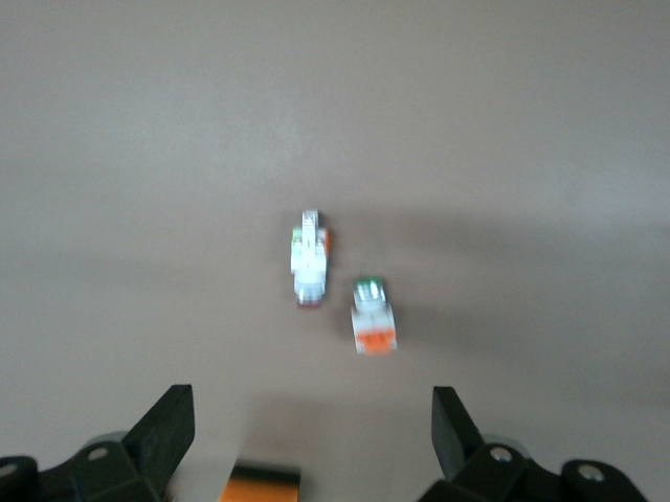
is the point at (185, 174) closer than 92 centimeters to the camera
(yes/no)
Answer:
Yes.
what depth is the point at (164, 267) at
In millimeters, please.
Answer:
The camera is 388 millimeters from the point at (164, 267).
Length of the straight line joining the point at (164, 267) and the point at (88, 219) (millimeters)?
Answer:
Somewhere around 85 millimeters.
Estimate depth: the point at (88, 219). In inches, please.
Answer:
About 15.1 inches from the camera.
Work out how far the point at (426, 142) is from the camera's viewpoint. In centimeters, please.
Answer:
Roughly 36.2 centimeters.
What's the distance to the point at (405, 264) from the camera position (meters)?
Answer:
Roughly 0.380 meters.
